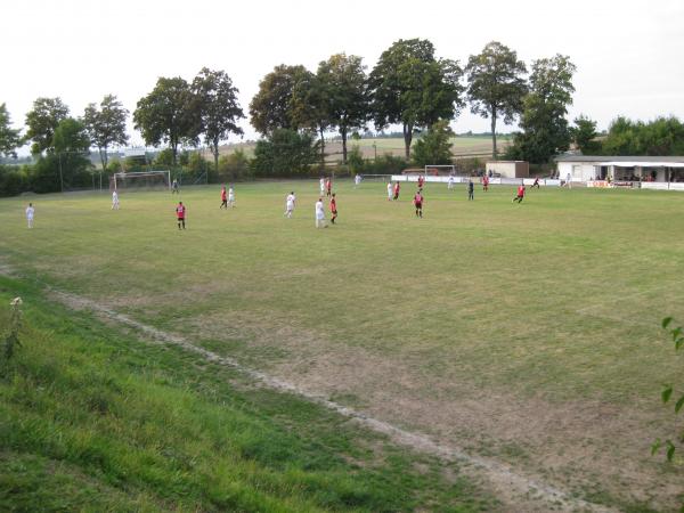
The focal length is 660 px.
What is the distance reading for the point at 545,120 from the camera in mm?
79125

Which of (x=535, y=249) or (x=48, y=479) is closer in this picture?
(x=48, y=479)

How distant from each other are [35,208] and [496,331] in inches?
1898

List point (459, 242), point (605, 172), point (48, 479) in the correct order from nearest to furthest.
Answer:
point (48, 479) < point (459, 242) < point (605, 172)

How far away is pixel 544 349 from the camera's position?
516 inches

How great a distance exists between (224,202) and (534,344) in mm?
36118

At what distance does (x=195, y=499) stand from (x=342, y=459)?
2.80 meters

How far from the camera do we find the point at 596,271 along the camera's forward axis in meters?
20.6

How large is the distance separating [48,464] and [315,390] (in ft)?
18.8

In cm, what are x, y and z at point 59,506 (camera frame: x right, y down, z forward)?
(-226, 200, 526)

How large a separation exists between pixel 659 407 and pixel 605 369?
1.73m

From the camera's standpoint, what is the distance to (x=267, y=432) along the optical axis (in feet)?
30.1

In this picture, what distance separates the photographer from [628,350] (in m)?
13.0

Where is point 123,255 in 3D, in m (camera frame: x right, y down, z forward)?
(-8.58, -0.02, 25.83)

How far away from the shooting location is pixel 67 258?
25.6 metres

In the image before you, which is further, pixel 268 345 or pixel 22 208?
pixel 22 208

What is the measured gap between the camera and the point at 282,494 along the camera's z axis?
23.7ft

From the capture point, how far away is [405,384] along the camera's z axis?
11.5m

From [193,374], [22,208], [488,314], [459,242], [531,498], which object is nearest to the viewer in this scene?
[531,498]

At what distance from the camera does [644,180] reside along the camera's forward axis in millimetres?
63156

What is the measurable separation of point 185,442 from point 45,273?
656 inches

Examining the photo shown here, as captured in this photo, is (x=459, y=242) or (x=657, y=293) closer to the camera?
(x=657, y=293)

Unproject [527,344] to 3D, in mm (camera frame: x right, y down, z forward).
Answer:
(3784, 1805, 13422)
